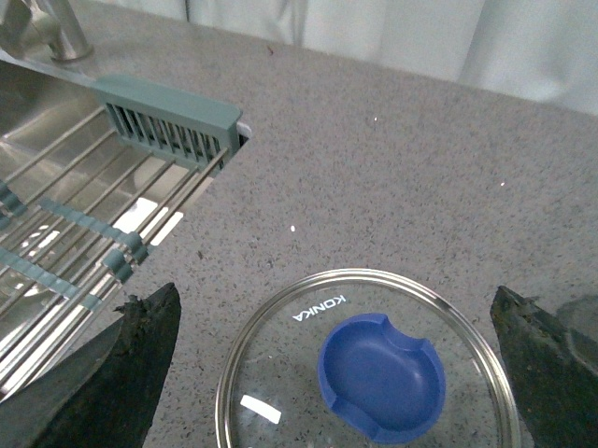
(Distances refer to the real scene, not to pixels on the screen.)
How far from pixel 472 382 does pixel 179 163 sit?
0.384 m

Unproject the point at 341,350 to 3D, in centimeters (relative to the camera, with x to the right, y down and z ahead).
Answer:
(2.1, 5.9, 18.4)

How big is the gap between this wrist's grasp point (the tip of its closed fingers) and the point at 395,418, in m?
0.098

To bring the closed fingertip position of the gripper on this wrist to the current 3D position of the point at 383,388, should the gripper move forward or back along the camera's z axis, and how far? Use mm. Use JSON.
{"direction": "forward", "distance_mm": 74}

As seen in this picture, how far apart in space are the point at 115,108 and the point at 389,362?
43.4 cm

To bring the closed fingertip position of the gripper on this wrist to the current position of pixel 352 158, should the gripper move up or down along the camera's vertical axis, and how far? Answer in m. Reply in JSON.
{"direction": "up", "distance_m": 0.086}

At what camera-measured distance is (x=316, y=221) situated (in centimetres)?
30.4

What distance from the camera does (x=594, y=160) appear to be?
0.350 metres

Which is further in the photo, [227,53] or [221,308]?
[227,53]

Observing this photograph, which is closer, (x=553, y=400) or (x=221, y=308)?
(x=553, y=400)

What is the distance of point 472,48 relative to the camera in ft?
1.361

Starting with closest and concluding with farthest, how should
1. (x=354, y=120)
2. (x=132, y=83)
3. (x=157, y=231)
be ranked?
1. (x=157, y=231)
2. (x=354, y=120)
3. (x=132, y=83)

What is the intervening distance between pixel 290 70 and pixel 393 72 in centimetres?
12.6

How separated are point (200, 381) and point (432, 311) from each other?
0.157 meters

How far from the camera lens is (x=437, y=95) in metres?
0.418

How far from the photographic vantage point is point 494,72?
419 mm

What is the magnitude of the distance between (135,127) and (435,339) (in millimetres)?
417

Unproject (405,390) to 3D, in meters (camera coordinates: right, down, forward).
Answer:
(0.050, 0.075, 0.174)

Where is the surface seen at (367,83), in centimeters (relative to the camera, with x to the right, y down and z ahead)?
(8.1, -17.2, 43.6)

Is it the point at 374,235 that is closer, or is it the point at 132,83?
the point at 374,235

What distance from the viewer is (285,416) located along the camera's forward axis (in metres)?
0.212

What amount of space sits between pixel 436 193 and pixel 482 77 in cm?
20.3

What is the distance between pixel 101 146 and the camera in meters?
0.475

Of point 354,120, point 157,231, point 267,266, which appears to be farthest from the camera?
point 354,120

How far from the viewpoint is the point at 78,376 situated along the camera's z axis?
66 millimetres

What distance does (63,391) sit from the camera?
6.3cm

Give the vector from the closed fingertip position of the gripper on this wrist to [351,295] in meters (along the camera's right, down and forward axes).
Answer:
(0.027, 0.027, 0.159)
